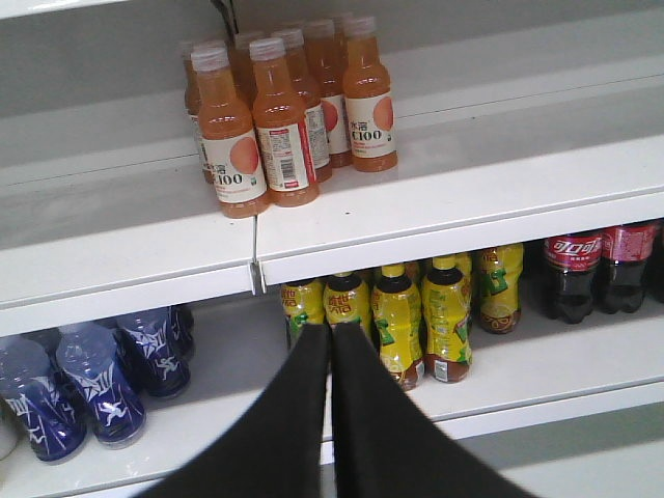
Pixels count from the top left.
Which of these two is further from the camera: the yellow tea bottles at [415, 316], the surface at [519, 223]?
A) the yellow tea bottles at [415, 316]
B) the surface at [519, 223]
A

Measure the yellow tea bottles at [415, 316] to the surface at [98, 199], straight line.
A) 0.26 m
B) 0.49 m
B

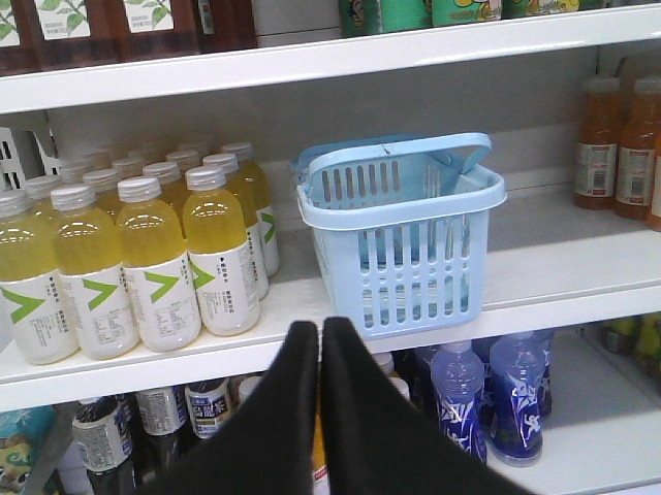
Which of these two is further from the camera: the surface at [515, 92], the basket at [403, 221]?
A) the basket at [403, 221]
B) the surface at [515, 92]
B

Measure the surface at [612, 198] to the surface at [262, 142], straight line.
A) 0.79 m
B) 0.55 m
B

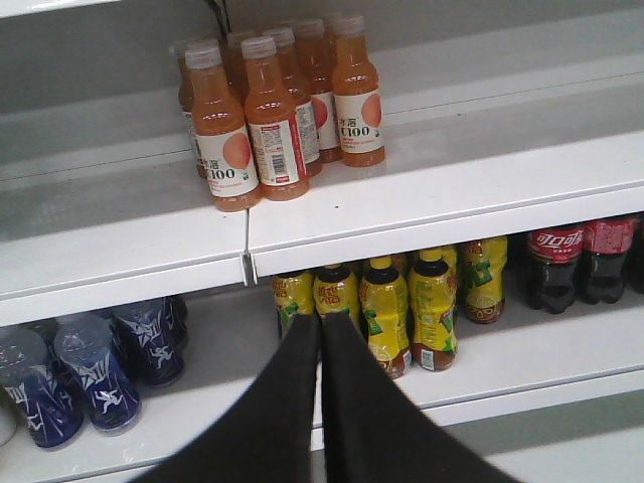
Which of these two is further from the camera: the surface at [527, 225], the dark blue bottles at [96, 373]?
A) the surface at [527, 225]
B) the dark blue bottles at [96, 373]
B

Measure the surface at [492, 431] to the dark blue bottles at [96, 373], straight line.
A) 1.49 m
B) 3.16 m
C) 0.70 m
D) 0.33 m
C

